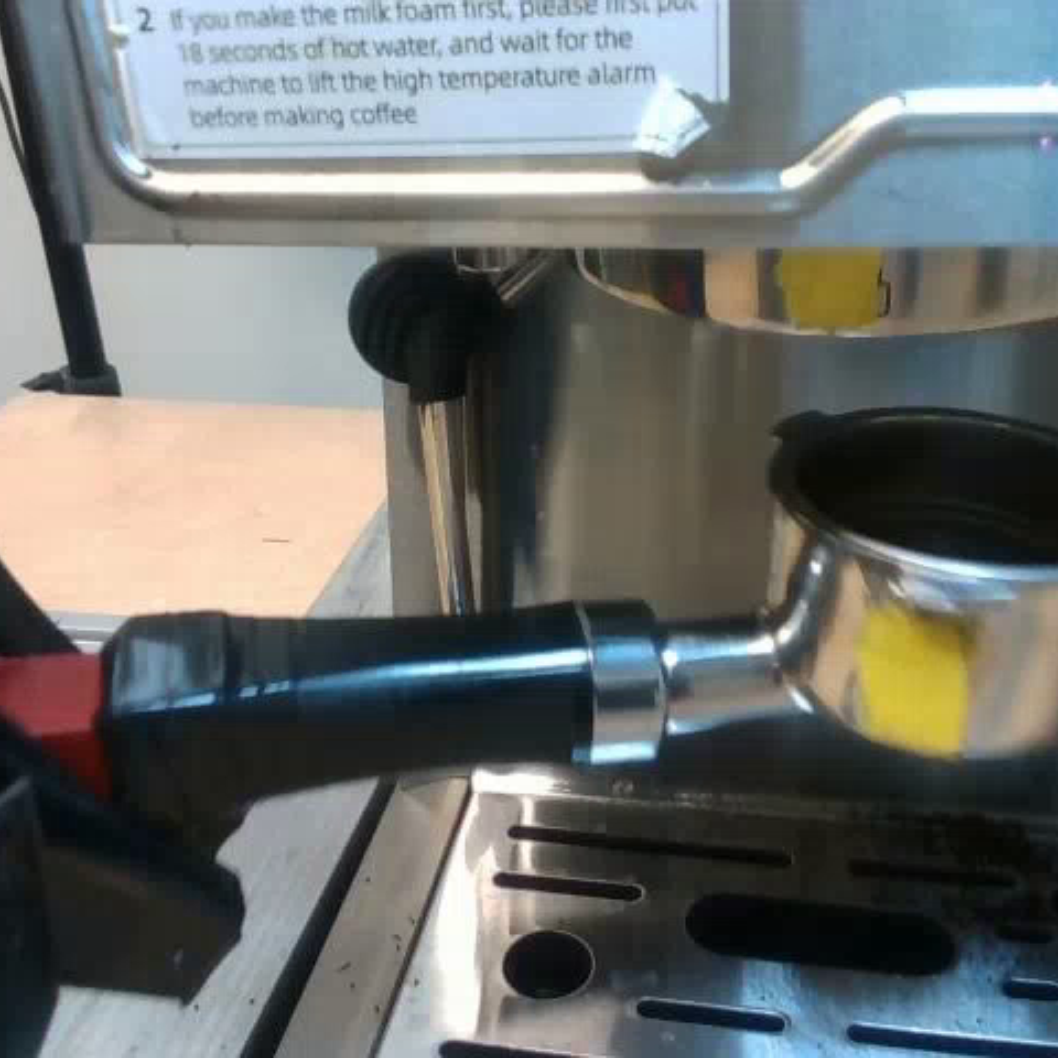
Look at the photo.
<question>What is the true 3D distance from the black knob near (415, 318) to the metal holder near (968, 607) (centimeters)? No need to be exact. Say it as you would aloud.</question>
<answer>thirteen centimetres</answer>
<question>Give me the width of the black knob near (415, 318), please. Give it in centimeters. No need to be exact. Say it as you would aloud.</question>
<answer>three centimetres</answer>
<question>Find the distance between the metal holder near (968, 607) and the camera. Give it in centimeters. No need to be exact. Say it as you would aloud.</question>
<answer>nineteen centimetres</answer>
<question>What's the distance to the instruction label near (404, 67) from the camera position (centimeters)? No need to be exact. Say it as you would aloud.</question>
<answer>fifteen centimetres</answer>
